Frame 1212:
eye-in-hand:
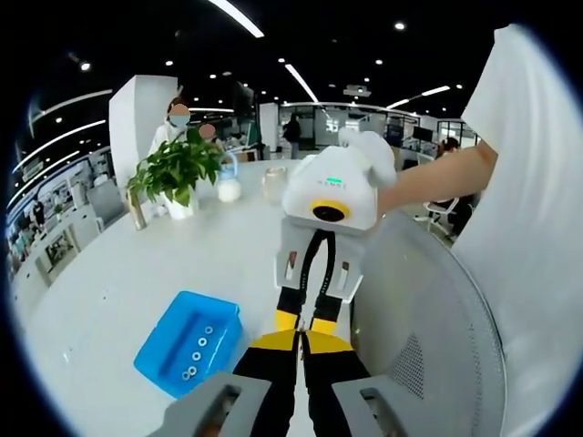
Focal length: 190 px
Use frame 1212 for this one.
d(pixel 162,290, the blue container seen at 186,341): 161 mm.
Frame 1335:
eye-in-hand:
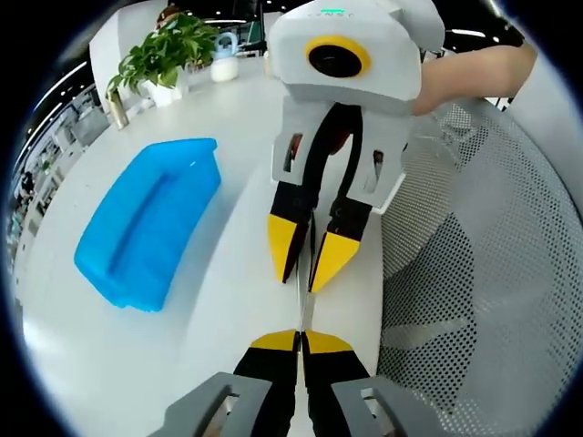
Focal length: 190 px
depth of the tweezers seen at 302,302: 138 mm.
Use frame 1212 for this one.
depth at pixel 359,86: 3471 mm.
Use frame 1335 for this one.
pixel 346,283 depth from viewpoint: 147 mm.
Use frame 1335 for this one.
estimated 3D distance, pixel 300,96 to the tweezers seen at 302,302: 144 mm.
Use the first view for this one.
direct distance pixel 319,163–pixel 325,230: 70 mm.
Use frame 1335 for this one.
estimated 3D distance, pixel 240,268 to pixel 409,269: 157 mm.
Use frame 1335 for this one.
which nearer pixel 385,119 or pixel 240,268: Pixel 385,119.
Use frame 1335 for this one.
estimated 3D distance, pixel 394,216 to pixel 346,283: 109 mm.
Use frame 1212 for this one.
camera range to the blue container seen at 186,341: 242 mm.
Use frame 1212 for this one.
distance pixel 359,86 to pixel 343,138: 5119 mm.
